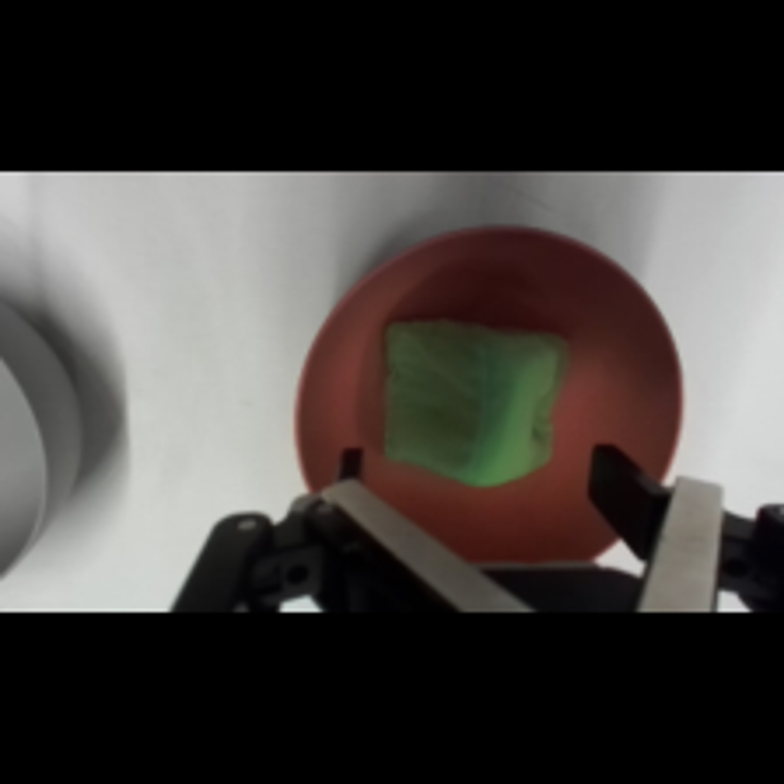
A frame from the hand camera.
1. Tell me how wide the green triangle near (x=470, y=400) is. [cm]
The green triangle near (x=470, y=400) measures 9.1 cm across.
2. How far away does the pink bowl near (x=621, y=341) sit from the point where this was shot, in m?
The pink bowl near (x=621, y=341) has a depth from the camera of 0.204 m.
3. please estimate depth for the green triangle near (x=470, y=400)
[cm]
In camera coordinates, the green triangle near (x=470, y=400) has a depth of 21.1 cm.
